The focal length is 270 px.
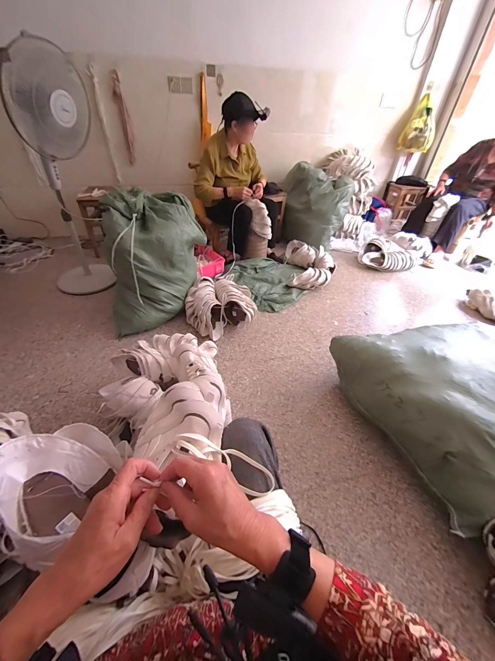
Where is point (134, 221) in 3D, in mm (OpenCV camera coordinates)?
(-504, -487, 1210)

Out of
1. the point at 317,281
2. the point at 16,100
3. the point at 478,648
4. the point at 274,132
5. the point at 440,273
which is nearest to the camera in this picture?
the point at 478,648

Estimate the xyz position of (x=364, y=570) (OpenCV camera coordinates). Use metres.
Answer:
(0.323, 0.663, 0.746)

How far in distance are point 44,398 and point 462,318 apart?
225.1 centimetres

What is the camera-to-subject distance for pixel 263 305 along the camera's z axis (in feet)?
5.401

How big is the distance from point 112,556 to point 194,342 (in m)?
0.813

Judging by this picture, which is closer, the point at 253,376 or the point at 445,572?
the point at 445,572

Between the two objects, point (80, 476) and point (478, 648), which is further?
point (478, 648)

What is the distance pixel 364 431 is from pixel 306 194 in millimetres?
1785

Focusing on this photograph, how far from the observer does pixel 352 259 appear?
2.227 meters

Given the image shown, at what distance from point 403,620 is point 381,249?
2252 millimetres

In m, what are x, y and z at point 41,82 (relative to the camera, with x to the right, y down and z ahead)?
(-0.775, -0.929, 1.014)

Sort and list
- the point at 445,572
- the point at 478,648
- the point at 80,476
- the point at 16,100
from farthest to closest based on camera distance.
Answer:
the point at 16,100 → the point at 445,572 → the point at 478,648 → the point at 80,476

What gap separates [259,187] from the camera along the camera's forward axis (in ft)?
5.693

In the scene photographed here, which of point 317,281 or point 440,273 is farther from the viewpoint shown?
point 440,273

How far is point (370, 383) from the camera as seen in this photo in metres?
0.991

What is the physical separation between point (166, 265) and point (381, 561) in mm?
1334

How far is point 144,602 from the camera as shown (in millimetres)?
405

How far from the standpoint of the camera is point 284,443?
40.05 inches

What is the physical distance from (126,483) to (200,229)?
4.280 feet

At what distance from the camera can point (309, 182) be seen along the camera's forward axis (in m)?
2.096

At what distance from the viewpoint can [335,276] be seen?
1.958m

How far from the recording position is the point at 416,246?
84.98 inches
